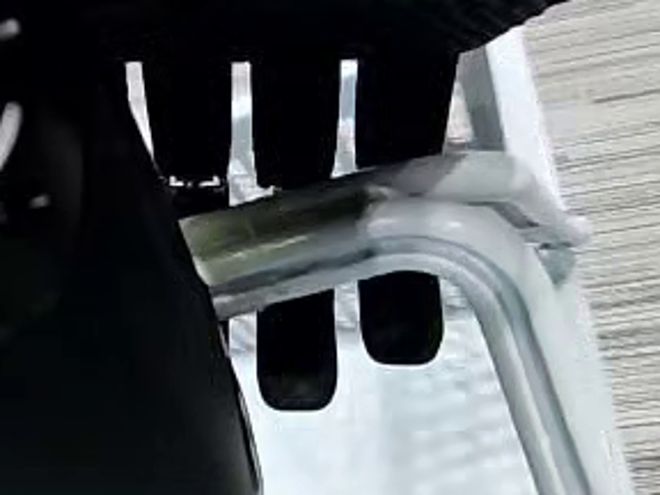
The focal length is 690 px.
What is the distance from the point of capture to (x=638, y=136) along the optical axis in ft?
2.993

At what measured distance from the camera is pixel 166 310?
0.069m

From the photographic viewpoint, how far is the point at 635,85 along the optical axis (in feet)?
3.191

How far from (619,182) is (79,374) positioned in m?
0.886

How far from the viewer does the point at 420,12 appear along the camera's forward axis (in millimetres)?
67

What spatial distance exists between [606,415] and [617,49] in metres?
1.020

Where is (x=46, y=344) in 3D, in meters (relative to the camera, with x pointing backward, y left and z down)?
(-0.059, 0.025, 0.009)

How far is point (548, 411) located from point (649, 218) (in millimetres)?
783

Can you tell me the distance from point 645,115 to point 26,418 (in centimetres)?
98.2

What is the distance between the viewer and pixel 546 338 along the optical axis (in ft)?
0.344

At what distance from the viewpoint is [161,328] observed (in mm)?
69

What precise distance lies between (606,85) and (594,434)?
0.954 meters

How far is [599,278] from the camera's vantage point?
78.2 cm

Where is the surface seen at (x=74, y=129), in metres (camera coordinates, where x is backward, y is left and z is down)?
(-0.056, 0.021, -0.010)

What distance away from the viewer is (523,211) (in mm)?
99

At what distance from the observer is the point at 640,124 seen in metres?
0.926

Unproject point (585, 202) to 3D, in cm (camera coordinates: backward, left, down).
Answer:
(-85.4, -29.2, -5.1)
